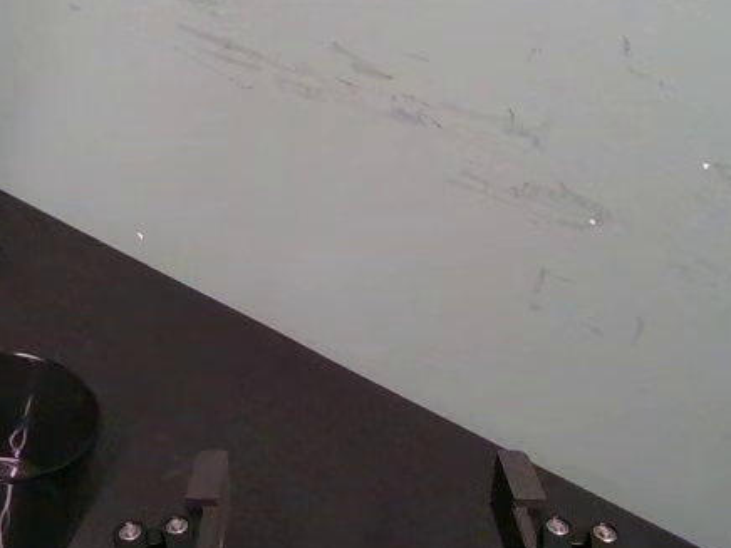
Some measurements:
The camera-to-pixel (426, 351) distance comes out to 43.9 centimeters.
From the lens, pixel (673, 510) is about 43.5 centimeters away.
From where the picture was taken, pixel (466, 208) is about 40.2 centimeters away.
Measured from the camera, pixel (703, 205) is 36.8 centimeters away.
